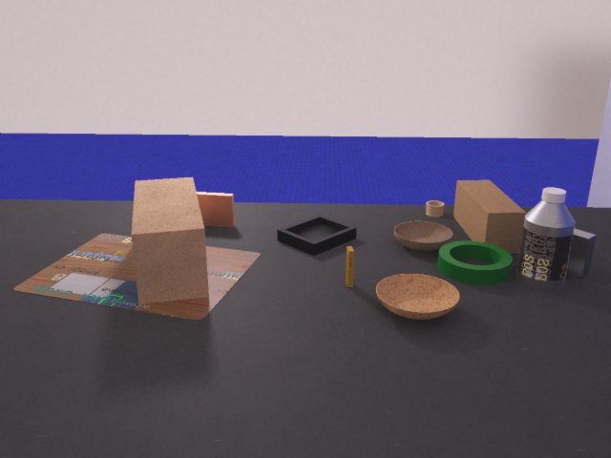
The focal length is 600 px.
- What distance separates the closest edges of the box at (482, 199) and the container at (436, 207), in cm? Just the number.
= 1.9
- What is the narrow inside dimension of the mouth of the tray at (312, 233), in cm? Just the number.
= 7.0
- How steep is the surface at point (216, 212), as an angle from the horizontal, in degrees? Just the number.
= 90
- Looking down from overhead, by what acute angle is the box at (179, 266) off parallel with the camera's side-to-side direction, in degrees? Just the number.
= 77
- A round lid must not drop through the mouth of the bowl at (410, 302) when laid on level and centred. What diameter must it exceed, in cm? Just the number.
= 10.6
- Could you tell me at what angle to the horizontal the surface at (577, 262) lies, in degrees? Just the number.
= 90
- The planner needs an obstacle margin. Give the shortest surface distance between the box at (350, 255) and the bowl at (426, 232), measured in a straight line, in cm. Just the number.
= 13.7
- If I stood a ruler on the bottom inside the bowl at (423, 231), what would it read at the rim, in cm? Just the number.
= 2.2
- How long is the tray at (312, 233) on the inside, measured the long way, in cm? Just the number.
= 8.6
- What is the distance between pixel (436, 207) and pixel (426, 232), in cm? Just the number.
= 10.4
